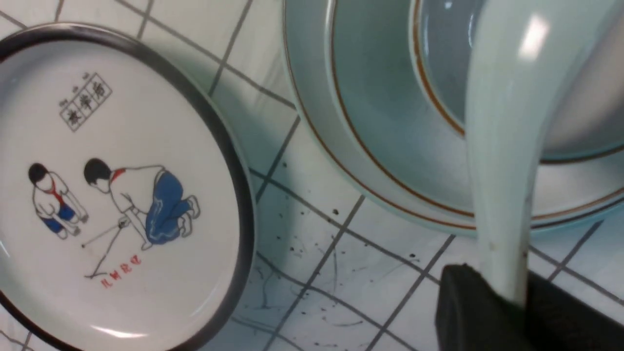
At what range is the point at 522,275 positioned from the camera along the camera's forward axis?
0.092m

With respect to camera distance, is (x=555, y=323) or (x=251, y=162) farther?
(x=251, y=162)

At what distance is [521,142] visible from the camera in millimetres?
88

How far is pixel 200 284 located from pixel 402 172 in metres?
0.141

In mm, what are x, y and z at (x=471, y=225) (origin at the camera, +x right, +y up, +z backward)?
(66, -19, -195)

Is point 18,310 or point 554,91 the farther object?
point 18,310

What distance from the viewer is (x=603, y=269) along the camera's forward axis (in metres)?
0.204

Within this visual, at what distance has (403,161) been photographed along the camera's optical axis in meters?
0.172

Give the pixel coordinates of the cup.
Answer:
(446, 44)

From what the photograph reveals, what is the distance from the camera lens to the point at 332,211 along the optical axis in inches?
8.88

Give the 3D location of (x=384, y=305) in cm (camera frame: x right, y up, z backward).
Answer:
(3.3, -6.5, -23.3)

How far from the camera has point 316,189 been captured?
0.740ft

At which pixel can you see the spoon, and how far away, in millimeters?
(501, 146), 89 millimeters

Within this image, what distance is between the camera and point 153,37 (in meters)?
0.227

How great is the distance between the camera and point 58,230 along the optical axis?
26.5cm

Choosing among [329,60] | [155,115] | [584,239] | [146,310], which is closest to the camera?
[329,60]

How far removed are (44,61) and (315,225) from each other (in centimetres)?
16.6

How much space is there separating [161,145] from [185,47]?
0.052 metres

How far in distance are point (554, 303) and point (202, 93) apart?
170 millimetres
